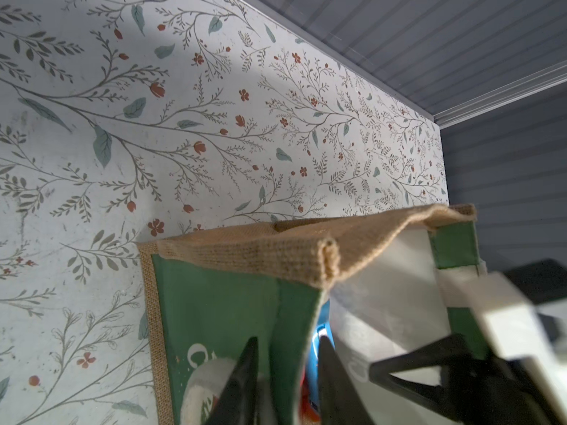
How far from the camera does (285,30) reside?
429 millimetres

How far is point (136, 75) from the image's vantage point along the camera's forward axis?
27.8 cm

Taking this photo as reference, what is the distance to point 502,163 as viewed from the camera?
26.59 inches

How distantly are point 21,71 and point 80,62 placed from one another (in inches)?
1.84

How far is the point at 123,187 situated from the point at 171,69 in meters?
0.152

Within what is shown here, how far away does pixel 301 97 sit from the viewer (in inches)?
17.01

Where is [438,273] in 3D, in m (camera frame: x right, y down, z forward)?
(0.126, 0.046, 0.196)

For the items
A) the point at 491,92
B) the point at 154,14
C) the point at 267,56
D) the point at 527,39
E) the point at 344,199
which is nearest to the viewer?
the point at 154,14

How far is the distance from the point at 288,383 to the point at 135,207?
25.4 centimetres

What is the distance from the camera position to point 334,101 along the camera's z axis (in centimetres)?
48.6

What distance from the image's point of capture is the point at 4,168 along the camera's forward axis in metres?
0.209

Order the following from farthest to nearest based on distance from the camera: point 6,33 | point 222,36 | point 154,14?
point 222,36 > point 154,14 > point 6,33

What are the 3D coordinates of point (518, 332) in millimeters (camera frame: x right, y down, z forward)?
(113, 54, 116)

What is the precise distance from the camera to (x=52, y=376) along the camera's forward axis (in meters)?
0.212

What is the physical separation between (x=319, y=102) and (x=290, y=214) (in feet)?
0.715

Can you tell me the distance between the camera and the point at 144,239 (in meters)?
0.264

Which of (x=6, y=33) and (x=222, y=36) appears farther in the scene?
(x=222, y=36)

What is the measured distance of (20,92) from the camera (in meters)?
0.220

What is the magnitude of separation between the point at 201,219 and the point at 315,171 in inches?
8.59

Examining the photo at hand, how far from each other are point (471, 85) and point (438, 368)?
0.750 m

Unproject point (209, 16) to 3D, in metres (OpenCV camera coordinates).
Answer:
(-0.105, -0.260, 0.343)

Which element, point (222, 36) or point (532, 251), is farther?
point (532, 251)

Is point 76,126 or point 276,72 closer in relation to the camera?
point 76,126
